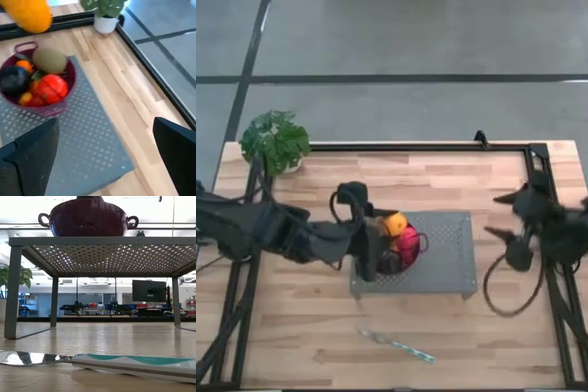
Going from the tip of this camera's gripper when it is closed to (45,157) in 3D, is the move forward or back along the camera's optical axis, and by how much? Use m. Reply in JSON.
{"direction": "back", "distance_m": 0.026}

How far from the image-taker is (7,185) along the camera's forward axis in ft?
0.18

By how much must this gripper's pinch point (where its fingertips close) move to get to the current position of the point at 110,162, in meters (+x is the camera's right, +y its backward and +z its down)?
(0.015, -0.229, 0.105)

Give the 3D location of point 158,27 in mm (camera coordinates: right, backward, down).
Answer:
(794, -2350, -931)

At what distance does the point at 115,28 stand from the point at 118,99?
14.76 inches

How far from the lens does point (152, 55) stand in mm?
2032

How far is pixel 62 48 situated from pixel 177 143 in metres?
0.67

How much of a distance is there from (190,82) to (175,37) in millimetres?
728

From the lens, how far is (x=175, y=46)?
2.17 m

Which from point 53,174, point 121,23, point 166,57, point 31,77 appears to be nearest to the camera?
point 53,174

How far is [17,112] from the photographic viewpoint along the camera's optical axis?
370mm

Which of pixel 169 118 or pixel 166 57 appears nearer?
pixel 169 118

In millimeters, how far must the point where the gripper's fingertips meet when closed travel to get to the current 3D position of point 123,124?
440

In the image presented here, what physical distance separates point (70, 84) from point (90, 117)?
8.5 centimetres

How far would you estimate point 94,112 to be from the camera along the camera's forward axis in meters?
0.39

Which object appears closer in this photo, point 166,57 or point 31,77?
point 31,77

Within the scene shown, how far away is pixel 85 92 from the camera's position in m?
0.42

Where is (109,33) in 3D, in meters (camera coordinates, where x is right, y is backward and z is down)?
(0.051, -0.773, -0.281)

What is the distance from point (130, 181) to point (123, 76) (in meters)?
0.35

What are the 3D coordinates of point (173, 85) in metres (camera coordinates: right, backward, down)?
(0.768, -1.823, -0.125)

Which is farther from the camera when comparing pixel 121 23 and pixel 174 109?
pixel 121 23

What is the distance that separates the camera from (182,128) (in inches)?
3.47

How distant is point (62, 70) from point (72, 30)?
45.2cm

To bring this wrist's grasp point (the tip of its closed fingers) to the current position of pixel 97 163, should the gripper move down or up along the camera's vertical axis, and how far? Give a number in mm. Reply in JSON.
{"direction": "down", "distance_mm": 106}

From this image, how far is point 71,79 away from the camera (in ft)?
1.18

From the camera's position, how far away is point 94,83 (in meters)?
0.61

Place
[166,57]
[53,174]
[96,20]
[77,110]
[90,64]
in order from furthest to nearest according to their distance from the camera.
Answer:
[166,57] > [96,20] > [90,64] > [77,110] > [53,174]
